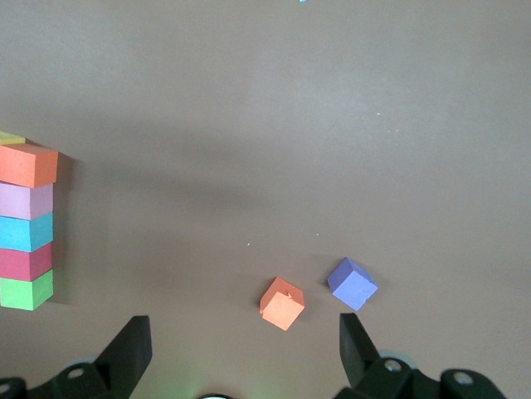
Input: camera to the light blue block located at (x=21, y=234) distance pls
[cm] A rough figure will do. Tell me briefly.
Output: The light blue block located at (x=21, y=234) sits about 56 cm away.
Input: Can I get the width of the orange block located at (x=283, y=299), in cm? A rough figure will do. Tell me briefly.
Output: It's about 7 cm across.
